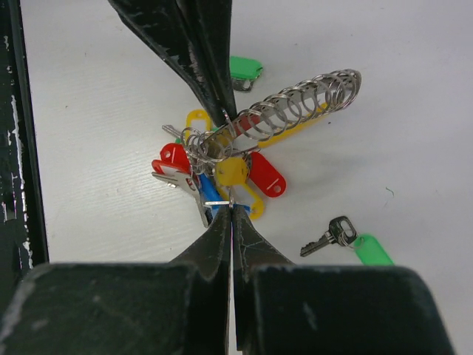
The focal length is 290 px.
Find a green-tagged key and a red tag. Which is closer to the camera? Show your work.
Green-tagged key: at (245, 69), depth ≈ 27.2 cm
Red tag: at (267, 177), depth ≈ 24.7 cm
Depths: 24.7 < 27.2
Closer: red tag
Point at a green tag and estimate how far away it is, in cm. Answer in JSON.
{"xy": [370, 251], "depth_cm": 24.1}
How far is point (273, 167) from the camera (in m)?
0.250
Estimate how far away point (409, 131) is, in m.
0.266
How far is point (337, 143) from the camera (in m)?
0.264
